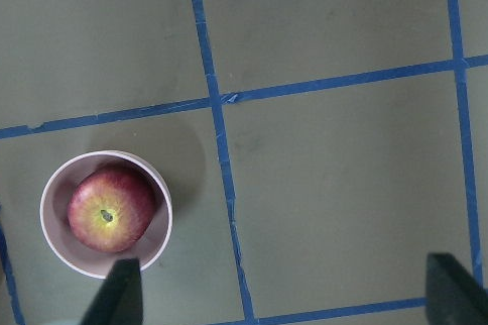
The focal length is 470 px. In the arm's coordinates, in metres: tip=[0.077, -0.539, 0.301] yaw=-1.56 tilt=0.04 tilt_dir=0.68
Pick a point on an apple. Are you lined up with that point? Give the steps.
Apple: at (110, 208)
Where the gripper would land: (269, 135)
Offset right in the image ≈ -0.140 m
Offset up in the image ≈ -0.051 m
Image right, in the arm's axes = (cos(yaw), sin(yaw)) = (cos(-1.56), sin(-1.56)) = (0.011, -1.000)
Image up, in the arm's axes = (-sin(yaw), cos(yaw)) = (1.000, 0.011)
Move = offset right * image right + offset up * image up = -0.140 * (0.011, -1.000) + (-0.051) * (1.000, 0.011) = (-0.053, 0.139) m
New position = tip + move = (0.077, -0.539) + (-0.053, 0.139) = (0.024, -0.400) m
Length of the move = sqrt((-0.053)^2 + 0.139^2) = 0.149 m
Lined up (within 0.02 m)? 0.149 >= 0.02, so no
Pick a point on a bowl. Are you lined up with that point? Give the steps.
Bowl: at (86, 260)
Where the gripper would land: (269, 135)
Offset right in the image ≈ -0.173 m
Offset up in the image ≈ -0.108 m
Image right, in the arm's axes = (cos(yaw), sin(yaw)) = (cos(-1.56), sin(-1.56)) = (0.011, -1.000)
Image up, in the arm's axes = (-sin(yaw), cos(yaw)) = (1.000, 0.011)
Move = offset right * image right + offset up * image up = -0.173 * (0.011, -1.000) + (-0.108) * (1.000, 0.011) = (-0.110, 0.172) m
New position = tip + move = (0.077, -0.539) + (-0.110, 0.172) = (-0.033, -0.367) m
Length of the move = sqrt((-0.110)^2 + 0.172^2) = 0.204 m
Lined up (within 0.02 m)? 0.204 >= 0.02, so no
